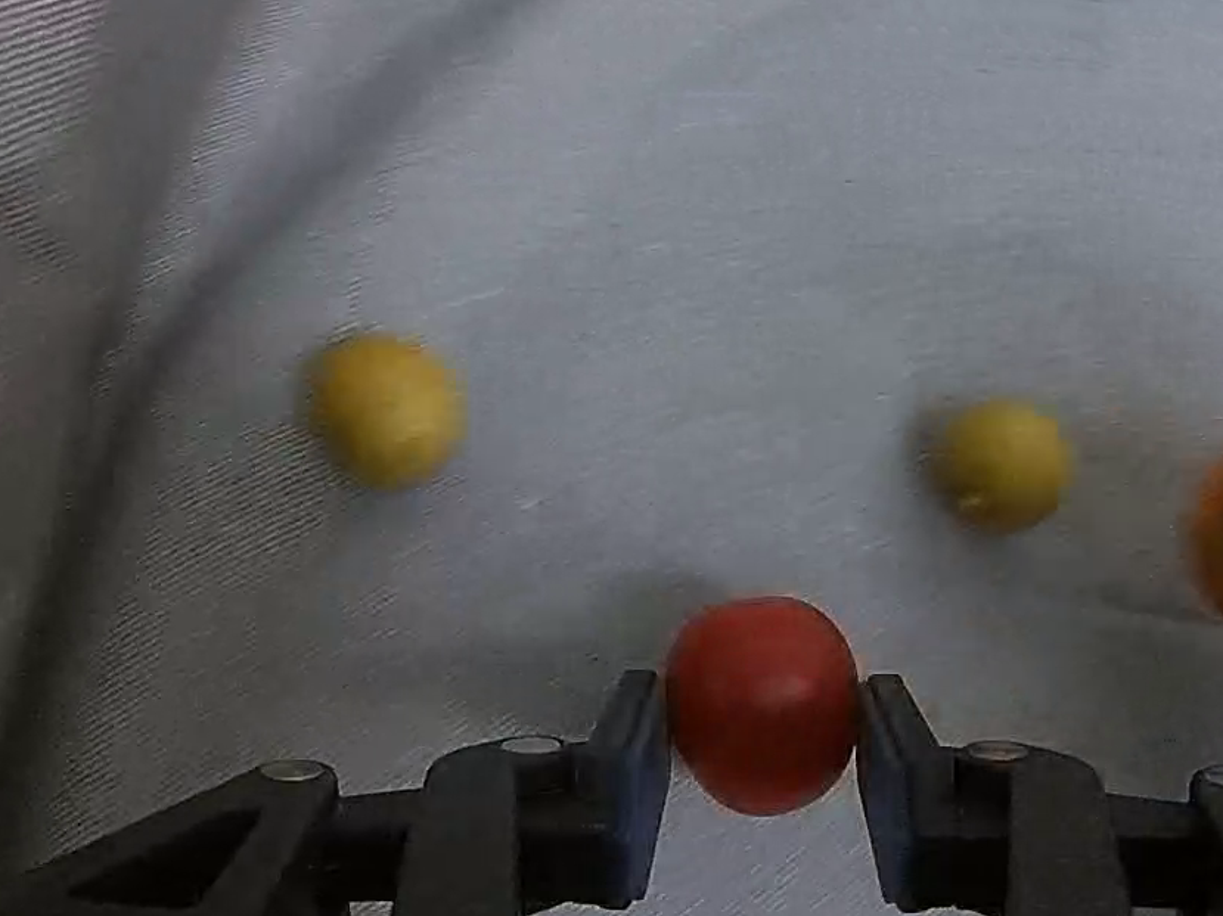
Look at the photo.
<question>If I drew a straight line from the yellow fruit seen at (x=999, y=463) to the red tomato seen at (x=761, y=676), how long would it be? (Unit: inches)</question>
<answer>3.3 inches</answer>
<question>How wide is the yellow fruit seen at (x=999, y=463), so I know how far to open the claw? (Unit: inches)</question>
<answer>1.1 inches</answer>
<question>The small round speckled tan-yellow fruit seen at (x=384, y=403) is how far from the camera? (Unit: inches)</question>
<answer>7.2 inches</answer>
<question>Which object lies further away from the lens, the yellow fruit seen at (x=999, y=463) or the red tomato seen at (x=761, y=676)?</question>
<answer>the yellow fruit</answer>
